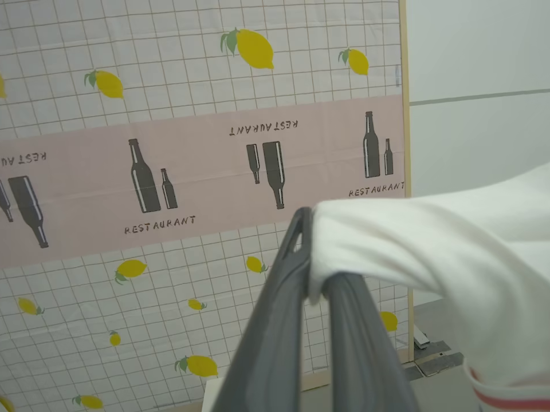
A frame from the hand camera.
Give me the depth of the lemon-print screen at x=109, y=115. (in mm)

653 millimetres

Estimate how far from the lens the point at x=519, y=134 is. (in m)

0.979 metres

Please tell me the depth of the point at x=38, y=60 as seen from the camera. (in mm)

605 millimetres

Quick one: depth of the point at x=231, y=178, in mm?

728 millimetres

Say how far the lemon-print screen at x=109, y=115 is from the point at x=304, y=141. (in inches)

18.1 inches

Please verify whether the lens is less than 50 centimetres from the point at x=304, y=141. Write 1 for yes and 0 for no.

0

